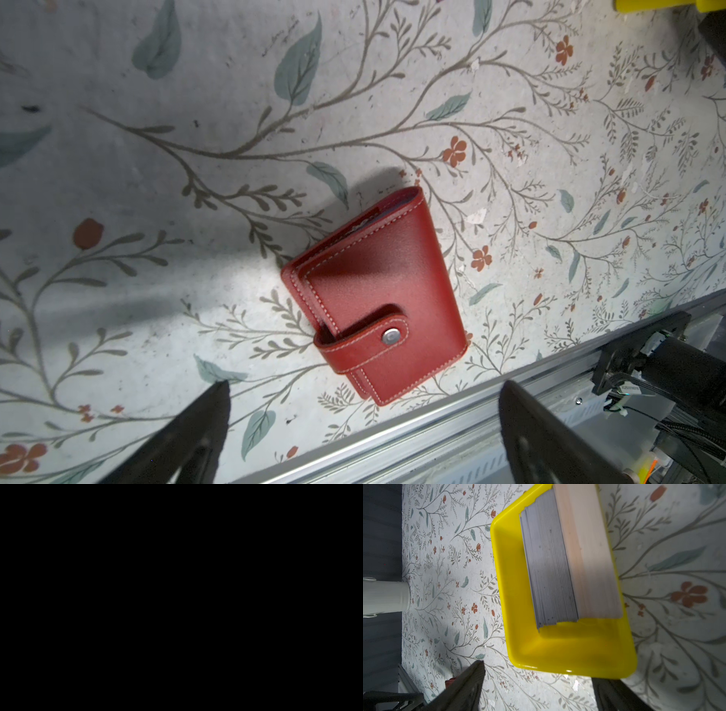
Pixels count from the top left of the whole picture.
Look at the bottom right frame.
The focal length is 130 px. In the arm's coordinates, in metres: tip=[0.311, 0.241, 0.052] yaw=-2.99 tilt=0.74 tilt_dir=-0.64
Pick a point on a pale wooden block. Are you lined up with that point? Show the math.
Pale wooden block: pixel (585, 552)
Spot straight below the gripper: (561, 650)
Offset right in the picture ≈ 0.034 m
Offset up in the picture ≈ 0.073 m
Picture right, in the arm's axes = (cos(yaw), sin(yaw)) = (cos(-2.99), sin(-2.99)) = (-0.989, -0.151)
Picture up, in the arm's axes = (-sin(yaw), cos(yaw)) = (0.151, -0.989)
Move = offset right × picture right + offset up × picture up = 0.034 × (-0.989, -0.151) + 0.073 × (0.151, -0.989) = (-0.023, -0.077) m
Target = tip + move = (0.311, 0.241) + (-0.023, -0.077) = (0.288, 0.164) m
Length of the move = √((-0.023)² + (-0.077)²) = 0.080 m
Lined up (within 0.02 m)? 0.080 ≥ 0.02, so no
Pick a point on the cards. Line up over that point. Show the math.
Cards: pixel (549, 562)
Spot straight below the gripper: (561, 650)
Offset right in the picture ≈ 0.011 m, ignoring height (the point only appears left of the landing spot because of the viewpoint)
Offset up in the picture ≈ 0.071 m
Picture right, in the arm's axes = (cos(yaw), sin(yaw)) = (cos(-2.99), sin(-2.99)) = (-0.989, -0.151)
Picture up, in the arm's axes = (-sin(yaw), cos(yaw)) = (0.151, -0.989)
Move = offset right × picture right + offset up × picture up = 0.011 × (-0.989, -0.151) + 0.071 × (0.151, -0.989) = (0.000, -0.072) m
Target = tip + move = (0.311, 0.241) + (0.000, -0.072) = (0.311, 0.169) m
Length of the move = √(0.000² + (-0.072)²) = 0.072 m
Lined up to begin with (within 0.02 m)? 0.072 ≥ 0.02, so no
